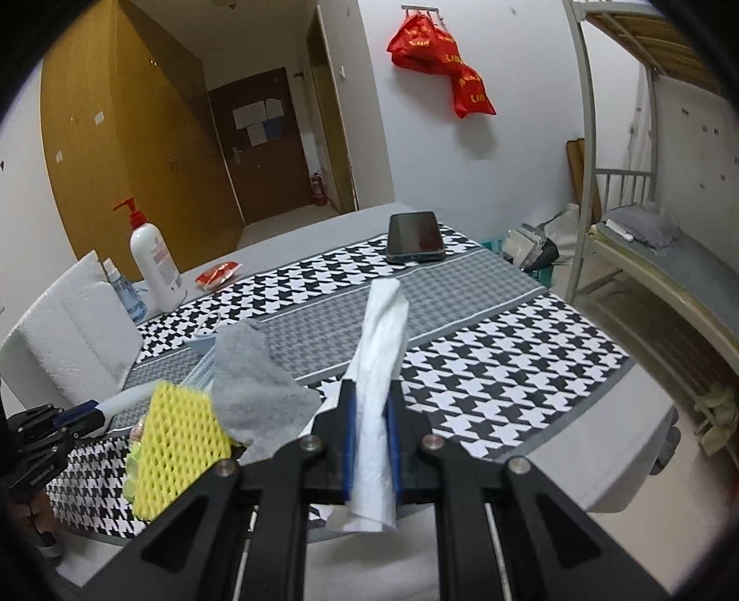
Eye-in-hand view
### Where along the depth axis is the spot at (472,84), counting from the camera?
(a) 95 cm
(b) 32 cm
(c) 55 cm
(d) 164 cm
(a)

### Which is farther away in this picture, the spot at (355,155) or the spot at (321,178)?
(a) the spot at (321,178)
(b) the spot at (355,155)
(a)

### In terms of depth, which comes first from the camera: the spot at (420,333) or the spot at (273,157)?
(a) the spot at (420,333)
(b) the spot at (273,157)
(a)

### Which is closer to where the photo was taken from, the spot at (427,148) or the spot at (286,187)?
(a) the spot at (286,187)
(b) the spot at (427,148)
(b)

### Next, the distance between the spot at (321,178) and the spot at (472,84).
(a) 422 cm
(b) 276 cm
(b)

